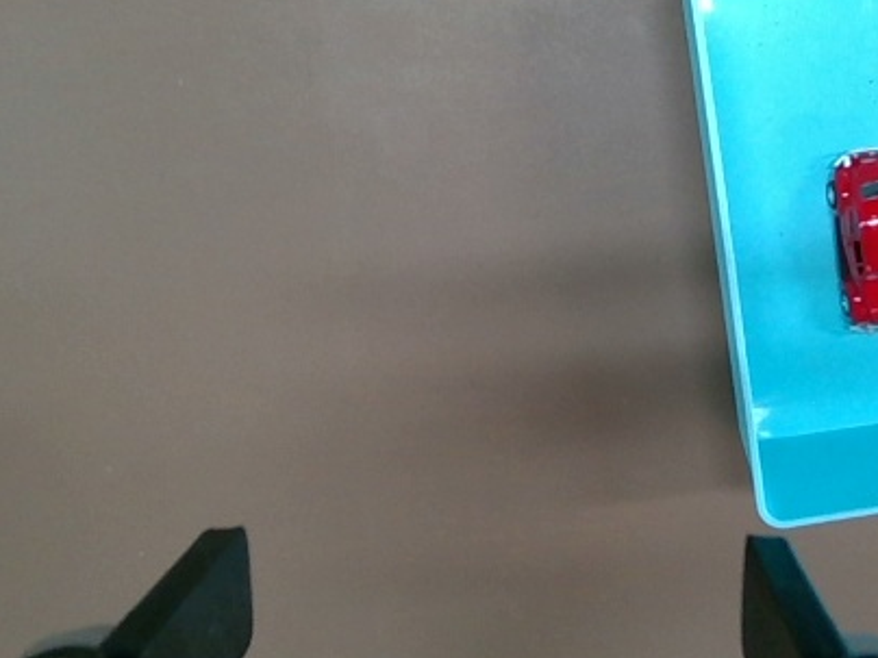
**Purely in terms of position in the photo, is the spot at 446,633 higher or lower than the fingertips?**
Lower

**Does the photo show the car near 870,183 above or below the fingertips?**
Above

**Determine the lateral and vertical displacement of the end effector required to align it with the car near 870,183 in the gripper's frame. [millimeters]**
Right: 200 mm and up: 60 mm

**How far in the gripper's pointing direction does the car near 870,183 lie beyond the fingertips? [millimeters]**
~347 mm

